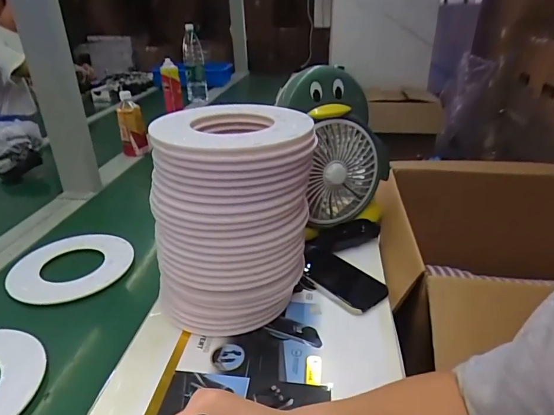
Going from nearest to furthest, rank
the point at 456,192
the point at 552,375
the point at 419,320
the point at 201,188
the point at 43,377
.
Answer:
the point at 552,375 < the point at 201,188 < the point at 43,377 < the point at 419,320 < the point at 456,192

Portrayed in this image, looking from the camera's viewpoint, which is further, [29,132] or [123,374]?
[29,132]

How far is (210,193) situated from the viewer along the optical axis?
0.429 metres

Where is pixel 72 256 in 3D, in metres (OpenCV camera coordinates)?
(-0.358, 0.085, 0.698)

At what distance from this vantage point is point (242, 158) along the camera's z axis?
405mm

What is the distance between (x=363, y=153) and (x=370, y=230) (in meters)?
0.140

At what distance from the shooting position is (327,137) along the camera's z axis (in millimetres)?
666

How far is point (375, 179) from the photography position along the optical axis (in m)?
0.751

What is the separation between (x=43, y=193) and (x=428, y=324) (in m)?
1.070

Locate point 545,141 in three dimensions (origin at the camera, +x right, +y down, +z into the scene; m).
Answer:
(1.295, -0.318, 1.947)

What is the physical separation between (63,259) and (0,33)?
1.618 metres

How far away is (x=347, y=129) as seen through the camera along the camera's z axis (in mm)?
689

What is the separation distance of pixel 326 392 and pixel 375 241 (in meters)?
0.332

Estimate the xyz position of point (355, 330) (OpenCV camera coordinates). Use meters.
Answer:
(0.107, 0.167, 0.547)

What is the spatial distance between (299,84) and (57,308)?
503 mm

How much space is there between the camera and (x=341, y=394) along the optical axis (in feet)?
1.707

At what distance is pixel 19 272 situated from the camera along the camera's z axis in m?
0.657

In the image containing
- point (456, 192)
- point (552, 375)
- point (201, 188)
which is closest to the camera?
point (552, 375)

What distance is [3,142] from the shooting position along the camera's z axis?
122.2 centimetres

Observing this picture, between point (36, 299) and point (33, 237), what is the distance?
0.191 m

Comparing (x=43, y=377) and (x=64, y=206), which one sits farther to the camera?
(x=64, y=206)

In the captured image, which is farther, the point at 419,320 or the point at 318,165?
the point at 318,165

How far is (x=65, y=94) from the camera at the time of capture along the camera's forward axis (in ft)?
3.057
